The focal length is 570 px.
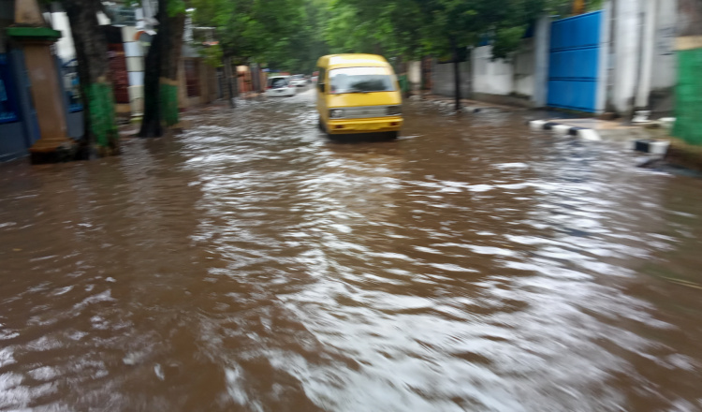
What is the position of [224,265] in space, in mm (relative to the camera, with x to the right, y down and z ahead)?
(-1168, 547, 5250)

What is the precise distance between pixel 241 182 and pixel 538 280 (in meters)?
5.71

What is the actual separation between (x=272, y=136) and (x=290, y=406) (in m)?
12.8

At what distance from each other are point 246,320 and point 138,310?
0.88 meters

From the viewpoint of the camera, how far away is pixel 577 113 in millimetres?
16500

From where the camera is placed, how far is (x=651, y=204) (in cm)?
668

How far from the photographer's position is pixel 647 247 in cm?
522

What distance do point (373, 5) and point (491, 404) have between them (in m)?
19.2

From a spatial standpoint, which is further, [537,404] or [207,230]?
[207,230]

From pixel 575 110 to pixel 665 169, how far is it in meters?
8.78

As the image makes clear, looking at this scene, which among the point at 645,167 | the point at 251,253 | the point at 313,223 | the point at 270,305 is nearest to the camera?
the point at 270,305

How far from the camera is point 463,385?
3180 millimetres

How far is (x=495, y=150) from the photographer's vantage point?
11.2 metres

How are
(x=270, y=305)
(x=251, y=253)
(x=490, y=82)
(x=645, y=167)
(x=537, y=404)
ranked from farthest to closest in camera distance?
(x=490, y=82), (x=645, y=167), (x=251, y=253), (x=270, y=305), (x=537, y=404)

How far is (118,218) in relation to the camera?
7125 millimetres

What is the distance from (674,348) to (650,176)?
17.8 feet

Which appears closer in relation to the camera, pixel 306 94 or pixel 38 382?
pixel 38 382

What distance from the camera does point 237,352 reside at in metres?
3.65

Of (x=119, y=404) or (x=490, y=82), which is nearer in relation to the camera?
(x=119, y=404)

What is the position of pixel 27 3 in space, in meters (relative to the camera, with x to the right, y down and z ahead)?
(-6.76, -4.24, 11.92)

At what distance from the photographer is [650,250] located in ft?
16.9

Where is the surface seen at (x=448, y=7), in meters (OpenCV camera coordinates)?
(2.83, -5.72, 16.48)

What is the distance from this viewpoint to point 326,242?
5.82 meters
